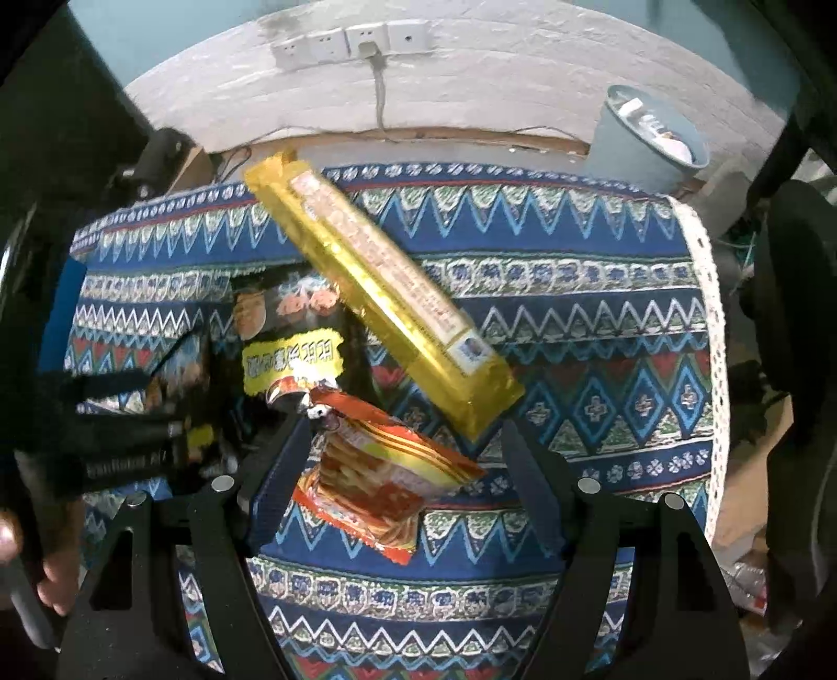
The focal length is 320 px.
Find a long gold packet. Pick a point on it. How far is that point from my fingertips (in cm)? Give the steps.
Where the fingertips would meet: pixel (407, 428), depth ≈ 12.9 cm
Long gold packet: pixel (377, 272), depth ≈ 16.1 cm
Forward = object depth − fingertip depth = 16.1 − 12.9 = 3.2 cm
Right of the fingertips ≈ -1.5 cm
Down from the fingertips ≈ -7.0 cm
Straight-line distance = √(forward² + right² + down²) = √(3.2² + (-1.5)² + (-7.0)²) = 7.8 cm
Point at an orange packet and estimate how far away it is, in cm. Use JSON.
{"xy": [381, 471], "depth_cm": 12.6}
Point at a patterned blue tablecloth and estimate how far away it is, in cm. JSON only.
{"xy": [601, 325], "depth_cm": 17.5}
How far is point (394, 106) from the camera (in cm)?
62.6
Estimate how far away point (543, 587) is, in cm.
14.0
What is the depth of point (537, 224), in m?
0.19
